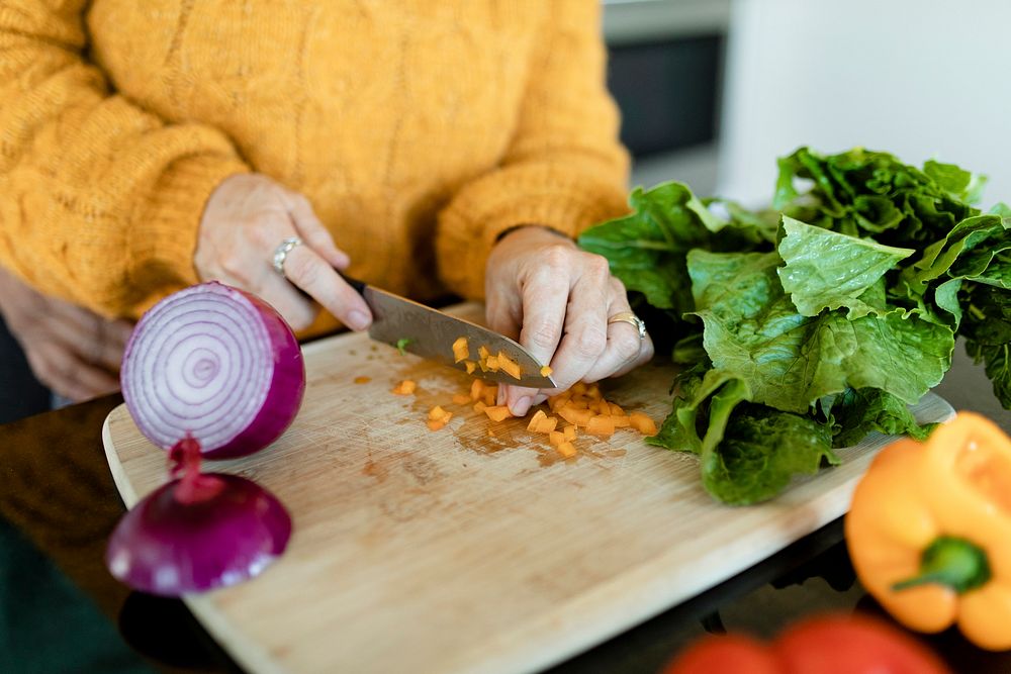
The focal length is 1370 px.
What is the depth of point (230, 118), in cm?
92.9
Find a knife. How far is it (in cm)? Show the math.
Location: (443, 334)
Opposite edges: (342, 274), (554, 383)
Size in pixels = sqrt((554 - 342)**2 + (383 - 274)**2) = 238 px
Actual size ~ 15.0 cm
Distance from the camera = focal length * actual size / size in pixels = 1370 * 15.0 / 238 = 86.3 cm
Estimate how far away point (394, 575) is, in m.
0.690
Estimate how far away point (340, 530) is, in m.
0.720
